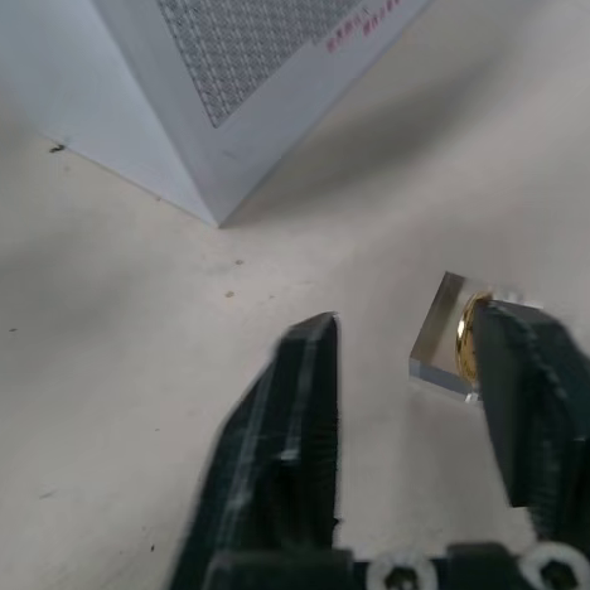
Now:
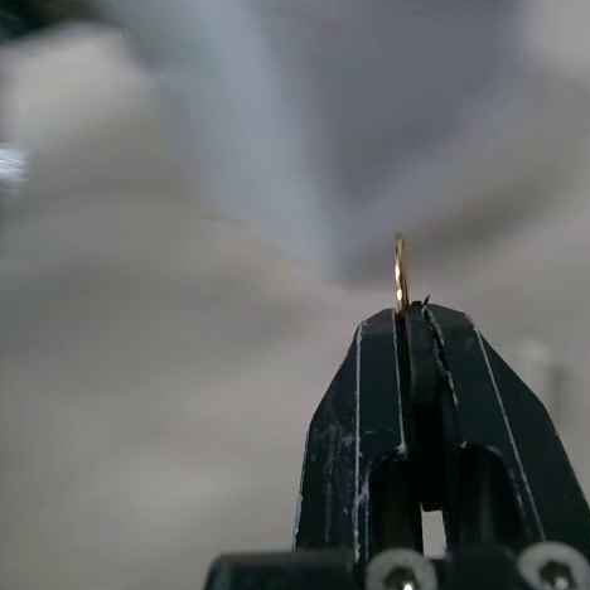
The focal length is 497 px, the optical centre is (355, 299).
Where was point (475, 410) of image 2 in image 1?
on the gripper
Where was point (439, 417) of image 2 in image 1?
on the gripper
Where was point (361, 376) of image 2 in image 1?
on the gripper
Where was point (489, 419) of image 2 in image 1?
on the gripper
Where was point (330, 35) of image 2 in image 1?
out of view
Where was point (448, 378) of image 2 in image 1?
on the gripper
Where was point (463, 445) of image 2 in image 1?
on the gripper
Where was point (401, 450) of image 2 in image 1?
on the gripper
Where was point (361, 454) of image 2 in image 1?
on the gripper
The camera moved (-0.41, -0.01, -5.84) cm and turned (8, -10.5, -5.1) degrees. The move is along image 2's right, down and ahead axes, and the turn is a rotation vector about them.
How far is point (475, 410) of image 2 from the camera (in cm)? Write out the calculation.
In image 1: it moves with the camera, so can't triangulate
Depth ≈ 6.4 cm
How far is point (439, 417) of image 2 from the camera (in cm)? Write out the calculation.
In image 1: it moves with the camera, so can't triangulate
Depth ≈ 6.7 cm
